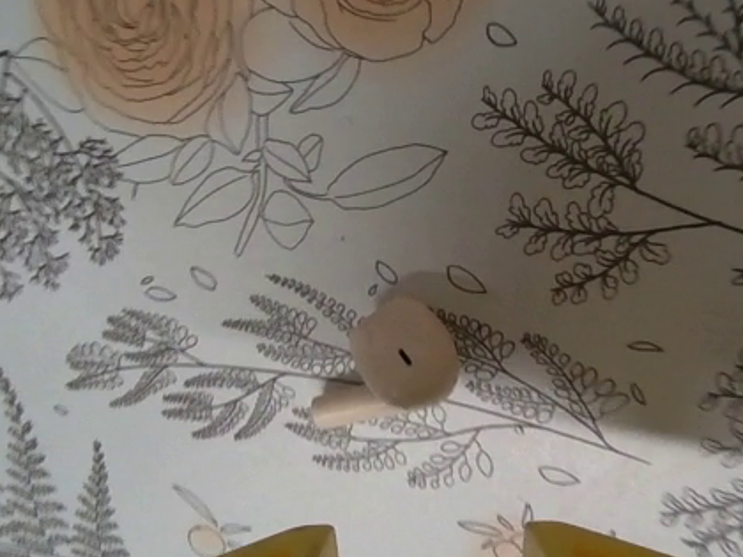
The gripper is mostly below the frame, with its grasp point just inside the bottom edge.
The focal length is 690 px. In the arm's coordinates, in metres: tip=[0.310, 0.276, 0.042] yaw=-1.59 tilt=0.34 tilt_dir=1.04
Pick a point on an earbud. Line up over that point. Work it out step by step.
Earbud: pixel (400, 352)
Where the gripper would land: (476, 455)
Offset right in the image ≈ -0.010 m
Offset up in the image ≈ 0.022 m
Image right, in the arm's axes = (cos(yaw), sin(yaw)) = (cos(-1.59), sin(-1.59)) = (-0.019, -1.000)
Image up, in the arm's axes = (-sin(yaw), cos(yaw)) = (1.000, -0.019)
Move = offset right × image right + offset up × image up = -0.010 × (-0.019, -1.000) + 0.022 × (1.000, -0.019) = (0.022, 0.010) m
New position = tip + move = (0.310, 0.276) + (0.022, 0.010) = (0.332, 0.286) m
Length of the move = √(0.022² + 0.010²) = 0.024 m
Lined up to begin with (within 0.02 m)? 0.024 ≥ 0.02, so no
